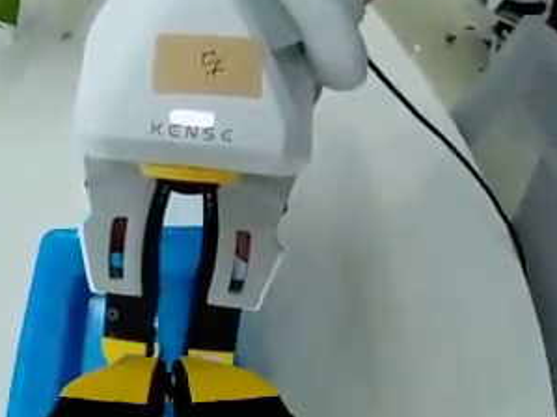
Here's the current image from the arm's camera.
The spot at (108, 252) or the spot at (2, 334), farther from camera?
the spot at (2, 334)
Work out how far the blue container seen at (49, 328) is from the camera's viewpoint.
20.3 cm
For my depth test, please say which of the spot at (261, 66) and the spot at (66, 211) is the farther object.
the spot at (66, 211)
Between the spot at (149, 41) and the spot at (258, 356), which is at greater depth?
the spot at (258, 356)
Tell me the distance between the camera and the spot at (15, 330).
22.2 cm
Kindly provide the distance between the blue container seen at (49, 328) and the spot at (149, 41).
19.7 cm
